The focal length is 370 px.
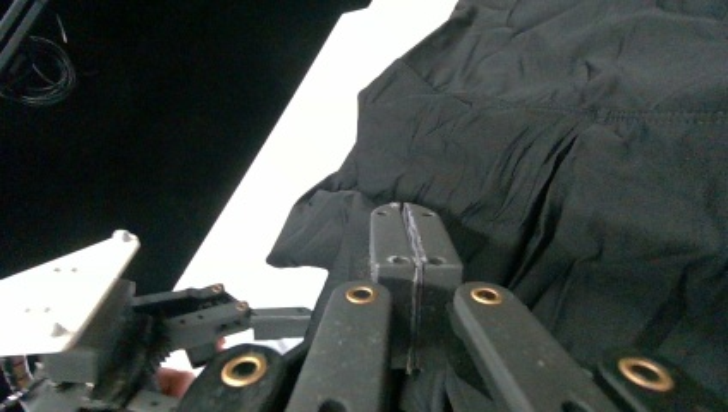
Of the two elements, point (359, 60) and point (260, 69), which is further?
point (260, 69)

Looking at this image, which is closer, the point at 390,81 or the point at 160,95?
the point at 390,81

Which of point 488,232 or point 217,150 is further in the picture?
point 217,150

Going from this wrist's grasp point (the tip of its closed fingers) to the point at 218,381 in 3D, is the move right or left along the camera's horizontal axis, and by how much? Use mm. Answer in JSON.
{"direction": "left", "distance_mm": 28}

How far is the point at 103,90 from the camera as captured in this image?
862 millimetres

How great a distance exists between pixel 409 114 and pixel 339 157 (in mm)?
95

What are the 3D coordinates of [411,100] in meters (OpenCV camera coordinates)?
(0.032, -0.071, 0.252)

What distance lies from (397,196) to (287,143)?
0.216 meters

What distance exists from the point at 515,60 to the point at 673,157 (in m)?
0.116

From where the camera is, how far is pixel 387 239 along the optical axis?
92mm

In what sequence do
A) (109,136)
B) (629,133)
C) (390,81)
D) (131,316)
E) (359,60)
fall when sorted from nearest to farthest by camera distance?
(629,133)
(131,316)
(390,81)
(359,60)
(109,136)

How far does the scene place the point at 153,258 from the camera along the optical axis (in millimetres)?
1020

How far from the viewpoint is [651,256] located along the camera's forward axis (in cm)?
13.7

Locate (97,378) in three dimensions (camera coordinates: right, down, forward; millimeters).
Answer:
(-126, 82, 176)

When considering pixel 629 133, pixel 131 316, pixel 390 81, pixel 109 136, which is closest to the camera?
pixel 629 133

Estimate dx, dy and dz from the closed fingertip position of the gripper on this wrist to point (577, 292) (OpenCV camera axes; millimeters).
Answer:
(76, 28, 35)

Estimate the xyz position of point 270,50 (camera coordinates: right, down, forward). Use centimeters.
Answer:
(-25.2, -42.1, 101.0)

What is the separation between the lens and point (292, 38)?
1.027 m

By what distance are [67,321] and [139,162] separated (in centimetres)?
91.9

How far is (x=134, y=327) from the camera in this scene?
20.3 centimetres

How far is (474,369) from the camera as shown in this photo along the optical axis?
2.55 inches

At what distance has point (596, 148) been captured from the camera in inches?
6.53

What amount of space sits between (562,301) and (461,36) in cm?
20.6

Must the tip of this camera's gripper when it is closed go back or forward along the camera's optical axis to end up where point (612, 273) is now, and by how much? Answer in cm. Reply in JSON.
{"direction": "forward", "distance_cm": 3.0}

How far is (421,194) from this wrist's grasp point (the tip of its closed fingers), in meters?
0.111

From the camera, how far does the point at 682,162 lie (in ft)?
0.469

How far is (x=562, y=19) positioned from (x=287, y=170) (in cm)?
26.4
